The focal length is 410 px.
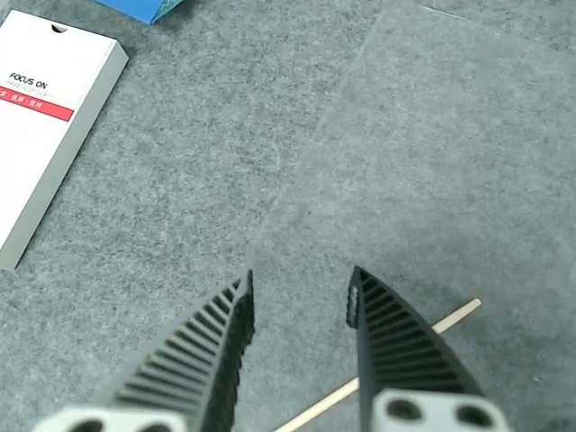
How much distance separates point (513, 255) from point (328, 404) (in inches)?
6.04

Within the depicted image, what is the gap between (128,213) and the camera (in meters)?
0.295

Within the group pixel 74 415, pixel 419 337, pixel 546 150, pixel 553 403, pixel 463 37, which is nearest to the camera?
pixel 74 415

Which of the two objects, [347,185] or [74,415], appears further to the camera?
[347,185]

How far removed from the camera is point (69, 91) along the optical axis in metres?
0.300

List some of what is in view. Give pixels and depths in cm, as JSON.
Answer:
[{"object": "single pale wooden chopstick", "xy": [454, 315], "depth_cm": 25.9}, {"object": "flat white cardboard box", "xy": [54, 118], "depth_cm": 29.5}]

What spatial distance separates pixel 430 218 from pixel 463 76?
115 millimetres

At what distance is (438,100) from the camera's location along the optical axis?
0.301m

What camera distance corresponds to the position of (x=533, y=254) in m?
0.266

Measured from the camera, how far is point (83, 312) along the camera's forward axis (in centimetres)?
27.8

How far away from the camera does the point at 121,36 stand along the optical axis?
33.9cm

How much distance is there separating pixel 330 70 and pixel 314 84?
1.7cm

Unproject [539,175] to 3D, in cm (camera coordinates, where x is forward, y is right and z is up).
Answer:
(28.0, 17.4, 2.8)

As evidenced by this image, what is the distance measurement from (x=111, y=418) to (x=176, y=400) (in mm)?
12

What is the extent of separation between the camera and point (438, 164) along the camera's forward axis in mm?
288

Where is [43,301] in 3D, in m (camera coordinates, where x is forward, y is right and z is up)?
(0.282, -0.168, -0.059)

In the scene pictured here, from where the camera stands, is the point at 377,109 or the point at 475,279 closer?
the point at 475,279

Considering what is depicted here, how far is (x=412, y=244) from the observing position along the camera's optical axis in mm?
274
